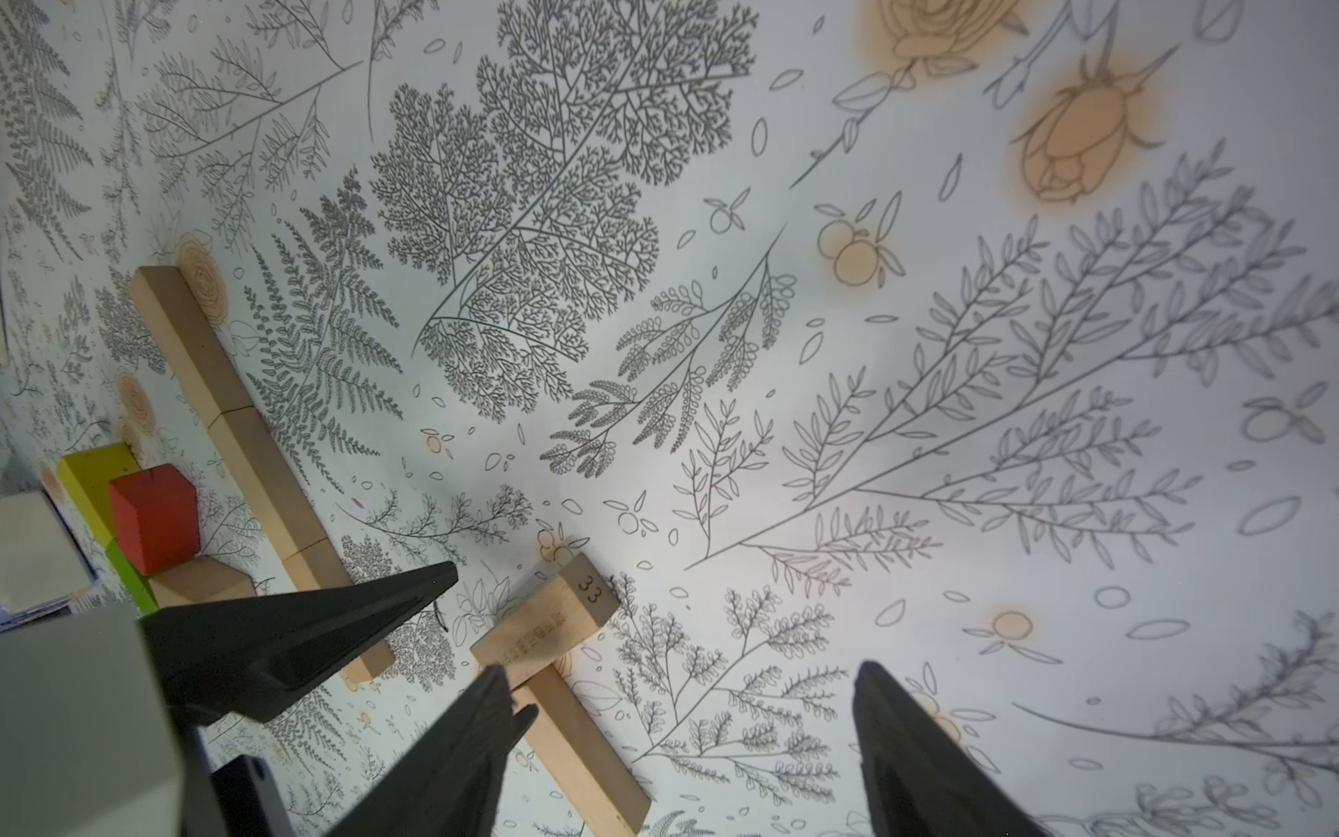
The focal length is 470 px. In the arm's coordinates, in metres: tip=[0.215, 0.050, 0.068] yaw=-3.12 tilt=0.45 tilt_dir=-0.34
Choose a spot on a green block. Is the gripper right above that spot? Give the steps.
Green block: pixel (137, 585)
Spot straight below the gripper: (758, 536)
Gap right in the image ~ -0.421 m
Gap up in the image ~ -0.122 m
Image right, in the arm's axes = (cos(yaw), sin(yaw)) = (cos(-3.12), sin(-3.12)) = (-1.000, -0.022)
Image up, in the arm's axes = (-sin(yaw), cos(yaw)) = (0.022, -1.000)
Move = gap right * image right + gap up * image up = -0.421 * (-1.000, -0.022) + (-0.122) * (0.022, -1.000) = (0.418, 0.131) m
Goal = tip + move = (0.215, 0.050) + (0.418, 0.131) = (0.633, 0.181) m
Length of the move = sqrt(0.418**2 + 0.131**2) = 0.438 m
Lined up (within 0.02 m)? 0.438 >= 0.02, so no
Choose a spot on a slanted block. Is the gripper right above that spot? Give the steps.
Slanted block: pixel (202, 579)
Spot straight below the gripper: (758, 536)
Gap right in the image ~ -0.363 m
Gap up in the image ~ -0.110 m
Image right, in the arm's axes = (cos(yaw), sin(yaw)) = (cos(-3.12), sin(-3.12)) = (-1.000, -0.022)
Image up, in the arm's axes = (-sin(yaw), cos(yaw)) = (0.022, -1.000)
Move = gap right * image right + gap up * image up = -0.363 * (-1.000, -0.022) + (-0.110) * (0.022, -1.000) = (0.361, 0.118) m
Goal = tip + move = (0.215, 0.050) + (0.361, 0.118) = (0.576, 0.168) m
Length of the move = sqrt(0.361**2 + 0.118**2) = 0.380 m
Lined up (within 0.02 m)? 0.380 >= 0.02, so no
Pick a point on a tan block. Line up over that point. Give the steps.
Tan block: pixel (216, 393)
Spot straight below the gripper: (758, 536)
Gap right in the image ~ -0.278 m
Gap up in the image ~ 0.017 m
Image right, in the arm's axes = (cos(yaw), sin(yaw)) = (cos(-3.12), sin(-3.12)) = (-1.000, -0.022)
Image up, in the arm's axes = (-sin(yaw), cos(yaw)) = (0.022, -1.000)
Move = gap right * image right + gap up * image up = -0.278 * (-1.000, -0.022) + 0.017 * (0.022, -1.000) = (0.278, -0.011) m
Goal = tip + move = (0.215, 0.050) + (0.278, -0.011) = (0.493, 0.039) m
Length of the move = sqrt(0.278**2 + (-0.011)**2) = 0.278 m
Lined up to begin with (within 0.02 m)? 0.278 >= 0.02, so no
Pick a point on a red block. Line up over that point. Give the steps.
Red block: pixel (150, 495)
Spot straight below the gripper: (758, 536)
Gap right in the image ~ -0.382 m
Gap up in the image ~ -0.055 m, ignoring height (the point only appears above the landing spot because of the viewpoint)
Image right, in the arm's axes = (cos(yaw), sin(yaw)) = (cos(-3.12), sin(-3.12)) = (-1.000, -0.022)
Image up, in the arm's axes = (-sin(yaw), cos(yaw)) = (0.022, -1.000)
Move = gap right * image right + gap up * image up = -0.382 * (-1.000, -0.022) + (-0.055) * (0.022, -1.000) = (0.381, 0.063) m
Goal = tip + move = (0.215, 0.050) + (0.381, 0.063) = (0.596, 0.113) m
Length of the move = sqrt(0.381**2 + 0.063**2) = 0.386 m
Lined up to begin with (within 0.02 m)? 0.386 >= 0.02, so no
